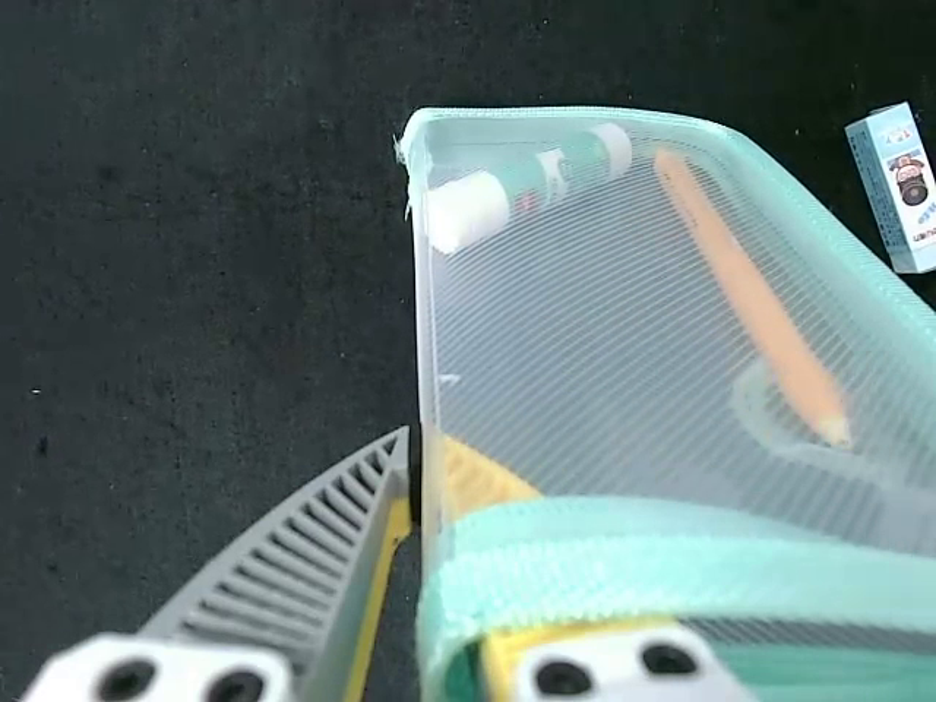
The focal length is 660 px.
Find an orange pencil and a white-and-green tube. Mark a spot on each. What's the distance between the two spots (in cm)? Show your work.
Orange pencil: at (753, 300), depth ≈ 20.9 cm
White-and-green tube: at (527, 183), depth ≈ 25.0 cm
Offset in the image plane ≈ 8.1 cm
Depth offset = 25.0 - 20.9 = 4.1 cm
Distance = √(offset in the image plane² + depth offset²) = √(8.1² + 4.1²) = 9.1 cm
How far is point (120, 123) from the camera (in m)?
0.275
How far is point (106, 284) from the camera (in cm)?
28.2
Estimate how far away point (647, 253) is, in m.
0.231
